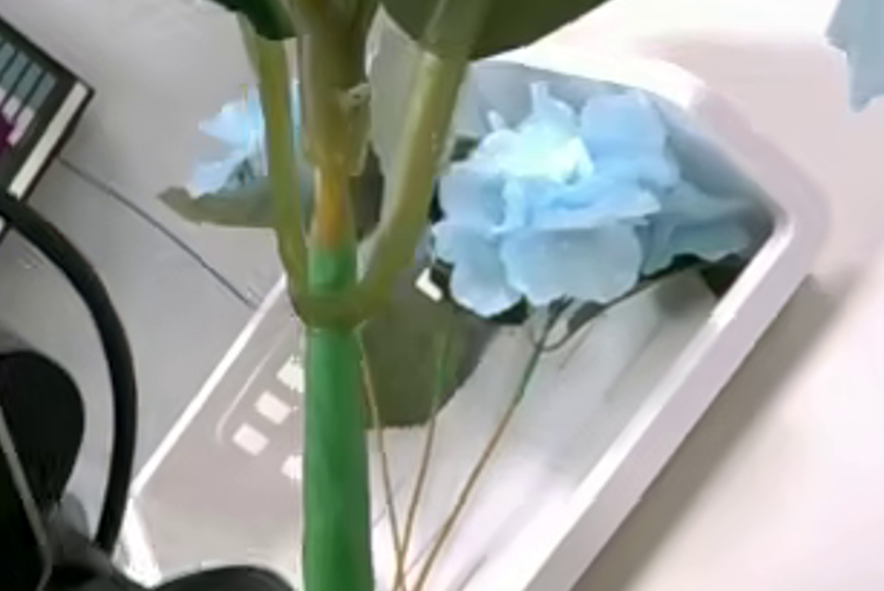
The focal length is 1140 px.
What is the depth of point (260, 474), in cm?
73.7
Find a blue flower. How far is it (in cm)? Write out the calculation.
Position in the image: (606, 194)
Edges: (433, 246), (675, 152)
Apparent size = sqrt((675 - 433)**2 + (246 - 152)**2) = 260 px
Physical size ~ 11.1 cm
Distance = focal length * physical size / apparent size = 1140 * 11.1 / 260 = 48.7 cm
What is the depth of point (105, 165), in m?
2.27
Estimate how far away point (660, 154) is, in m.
0.49
